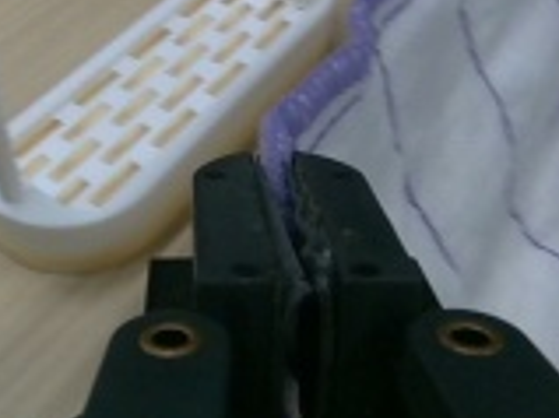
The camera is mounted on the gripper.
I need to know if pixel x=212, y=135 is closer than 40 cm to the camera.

yes

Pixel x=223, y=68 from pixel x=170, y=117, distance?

3.3 cm

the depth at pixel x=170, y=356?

6.9 cm

